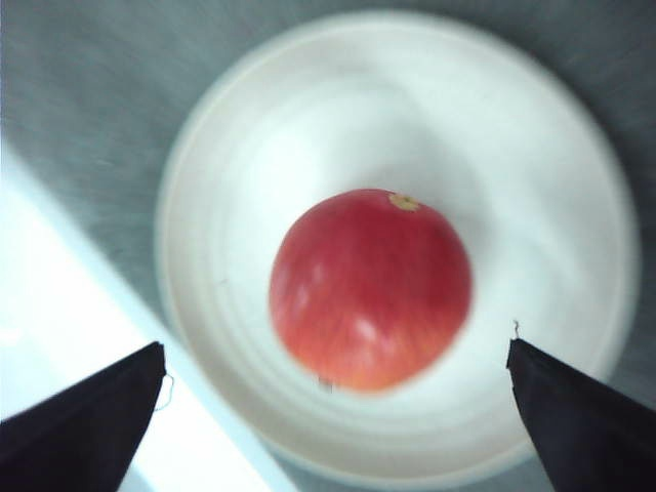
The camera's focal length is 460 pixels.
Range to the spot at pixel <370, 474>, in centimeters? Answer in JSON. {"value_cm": 21.5}
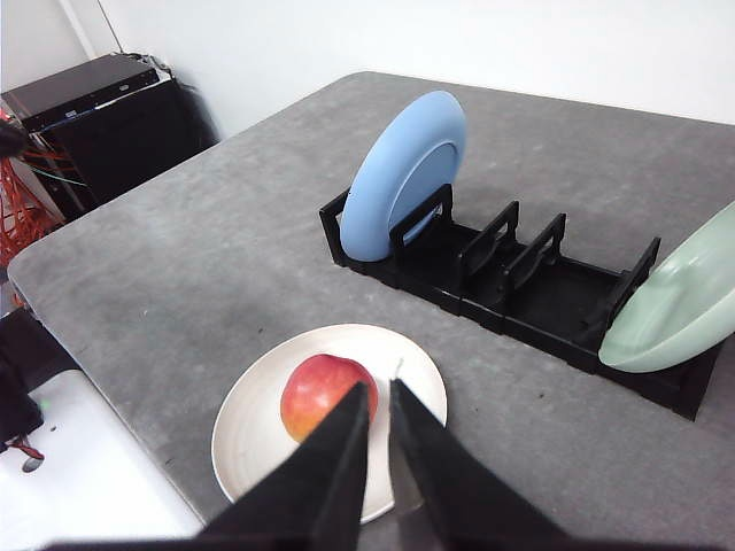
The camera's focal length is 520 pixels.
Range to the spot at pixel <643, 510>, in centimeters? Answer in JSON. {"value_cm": 36.0}
